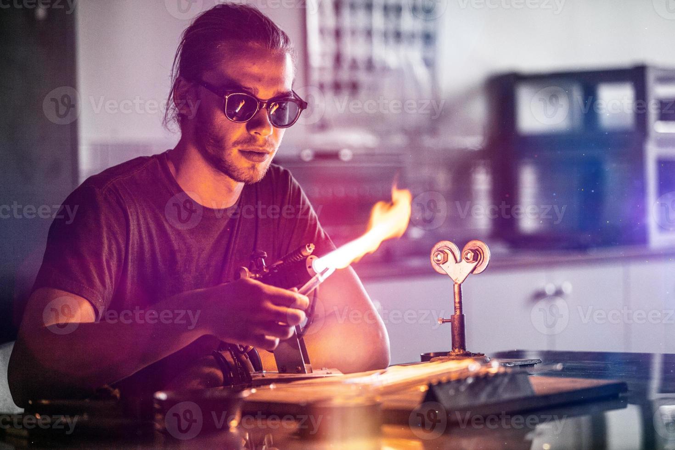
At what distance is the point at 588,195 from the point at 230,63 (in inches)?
92.9

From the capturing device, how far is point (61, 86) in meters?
2.00

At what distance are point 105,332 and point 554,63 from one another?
309 centimetres

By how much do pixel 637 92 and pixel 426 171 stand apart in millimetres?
1009

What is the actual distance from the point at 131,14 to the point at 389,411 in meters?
2.05

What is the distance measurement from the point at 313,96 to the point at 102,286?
79.3 inches

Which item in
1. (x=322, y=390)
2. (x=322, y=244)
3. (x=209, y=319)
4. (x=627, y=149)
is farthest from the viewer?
(x=627, y=149)

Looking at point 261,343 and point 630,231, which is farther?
point 630,231

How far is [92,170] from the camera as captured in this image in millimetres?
2607

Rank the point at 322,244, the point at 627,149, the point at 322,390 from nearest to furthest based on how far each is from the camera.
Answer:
the point at 322,390 → the point at 322,244 → the point at 627,149

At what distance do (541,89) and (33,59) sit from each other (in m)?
2.39

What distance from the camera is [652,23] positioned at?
402 cm

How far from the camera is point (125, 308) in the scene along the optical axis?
156cm

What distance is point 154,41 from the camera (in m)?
2.66

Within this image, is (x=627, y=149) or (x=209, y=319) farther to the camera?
(x=627, y=149)

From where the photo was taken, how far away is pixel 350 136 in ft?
10.9

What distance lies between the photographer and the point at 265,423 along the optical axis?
0.99 m

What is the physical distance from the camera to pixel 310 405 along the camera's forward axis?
924 mm

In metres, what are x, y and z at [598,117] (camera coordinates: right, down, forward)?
(1.20, -0.49, 3.56)

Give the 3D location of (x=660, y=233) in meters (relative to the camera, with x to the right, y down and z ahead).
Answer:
(1.49, 0.04, 3.58)

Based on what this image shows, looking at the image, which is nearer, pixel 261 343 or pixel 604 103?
pixel 261 343

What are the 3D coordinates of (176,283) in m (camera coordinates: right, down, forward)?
(-0.33, 0.12, 1.60)

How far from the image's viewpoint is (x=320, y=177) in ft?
10.3
